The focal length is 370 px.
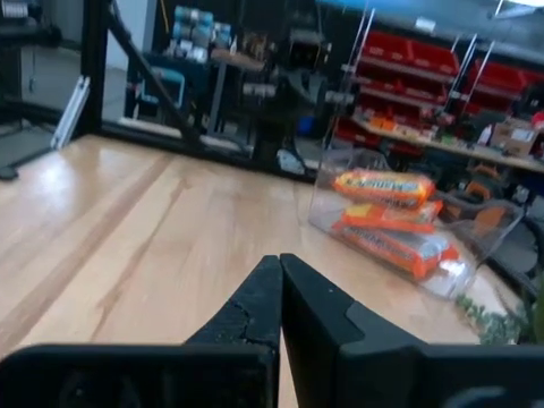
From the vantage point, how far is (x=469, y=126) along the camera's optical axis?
11.323ft

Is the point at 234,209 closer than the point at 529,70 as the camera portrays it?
Yes

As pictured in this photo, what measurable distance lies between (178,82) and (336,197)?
2.396 meters

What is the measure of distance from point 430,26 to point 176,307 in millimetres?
5224

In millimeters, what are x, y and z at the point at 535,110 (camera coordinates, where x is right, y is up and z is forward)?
(2794, 997, 4135)

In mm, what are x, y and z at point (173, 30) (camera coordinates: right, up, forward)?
(-736, 1298, 2677)

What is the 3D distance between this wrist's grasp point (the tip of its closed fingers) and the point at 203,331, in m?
0.050

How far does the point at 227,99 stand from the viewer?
2.912 meters

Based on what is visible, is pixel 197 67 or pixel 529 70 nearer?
pixel 197 67

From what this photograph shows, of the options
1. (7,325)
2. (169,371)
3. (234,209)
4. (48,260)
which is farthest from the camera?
(234,209)

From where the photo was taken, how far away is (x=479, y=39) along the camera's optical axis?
4.579m

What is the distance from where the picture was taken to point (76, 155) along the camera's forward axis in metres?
0.588

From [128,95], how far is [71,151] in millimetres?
2338

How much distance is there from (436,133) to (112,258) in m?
3.527

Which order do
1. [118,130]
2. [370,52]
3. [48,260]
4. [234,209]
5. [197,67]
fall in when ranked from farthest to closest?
[370,52] → [197,67] → [118,130] → [234,209] → [48,260]

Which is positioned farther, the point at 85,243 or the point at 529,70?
the point at 529,70

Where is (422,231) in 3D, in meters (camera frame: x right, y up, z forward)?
(0.190, -0.036, 0.484)

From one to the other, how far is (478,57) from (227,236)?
499.6 cm

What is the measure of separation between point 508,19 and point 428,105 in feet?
4.642

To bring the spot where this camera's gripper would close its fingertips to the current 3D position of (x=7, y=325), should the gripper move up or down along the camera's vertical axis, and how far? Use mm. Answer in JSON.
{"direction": "down", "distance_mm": 73}

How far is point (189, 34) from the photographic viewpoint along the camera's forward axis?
269.2 centimetres

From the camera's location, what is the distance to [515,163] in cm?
315.0

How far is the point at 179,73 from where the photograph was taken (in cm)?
269.2

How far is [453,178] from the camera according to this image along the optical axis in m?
3.216

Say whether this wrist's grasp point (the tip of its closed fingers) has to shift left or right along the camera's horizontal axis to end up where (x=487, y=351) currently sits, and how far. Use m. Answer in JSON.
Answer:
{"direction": "right", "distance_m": 0.019}

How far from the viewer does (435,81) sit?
441.8 centimetres

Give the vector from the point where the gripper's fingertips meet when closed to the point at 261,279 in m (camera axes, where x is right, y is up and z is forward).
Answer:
(-0.004, 0.002, -0.024)
